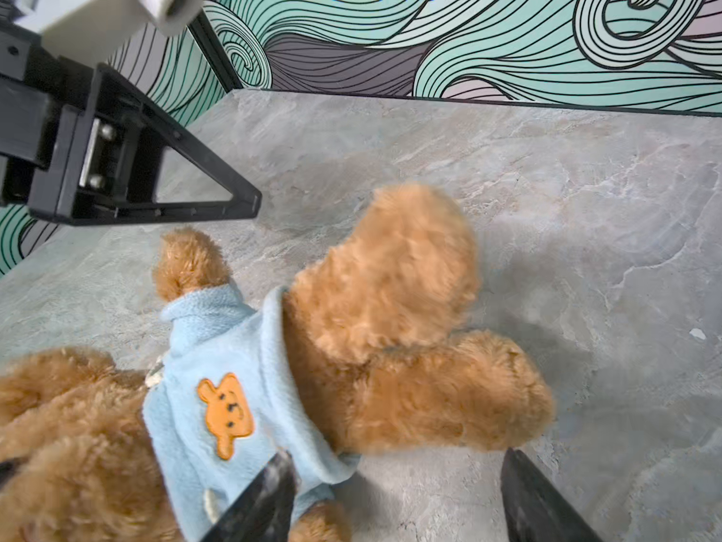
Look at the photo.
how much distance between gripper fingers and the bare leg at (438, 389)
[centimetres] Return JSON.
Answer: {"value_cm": 4.0}
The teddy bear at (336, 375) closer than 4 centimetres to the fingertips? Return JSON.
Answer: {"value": false}
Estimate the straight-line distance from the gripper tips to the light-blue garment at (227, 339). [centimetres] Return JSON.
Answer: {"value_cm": 9.5}
